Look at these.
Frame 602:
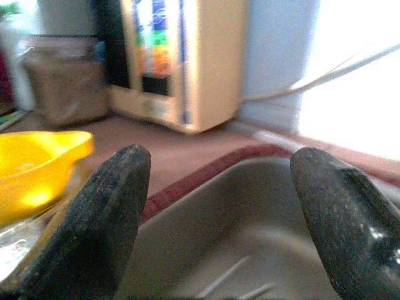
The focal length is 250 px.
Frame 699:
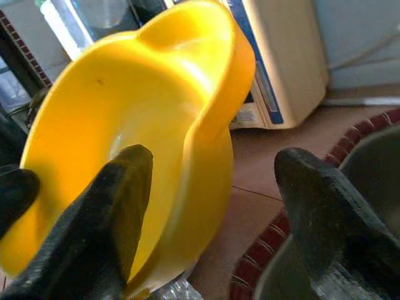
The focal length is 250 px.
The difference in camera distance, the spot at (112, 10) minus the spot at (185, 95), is twenty-eight centimetres.
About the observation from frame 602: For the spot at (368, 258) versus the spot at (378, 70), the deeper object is the spot at (378, 70).
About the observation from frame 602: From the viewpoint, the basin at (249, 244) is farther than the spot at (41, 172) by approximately eighteen centimetres.
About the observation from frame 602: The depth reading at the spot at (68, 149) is twenty-three centimetres.
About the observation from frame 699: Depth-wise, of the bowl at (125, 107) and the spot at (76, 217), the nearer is the spot at (76, 217).
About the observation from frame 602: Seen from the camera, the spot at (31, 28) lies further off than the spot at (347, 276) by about thirty-four centimetres.
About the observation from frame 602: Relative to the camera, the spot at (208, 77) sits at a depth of thirty-five centimetres.
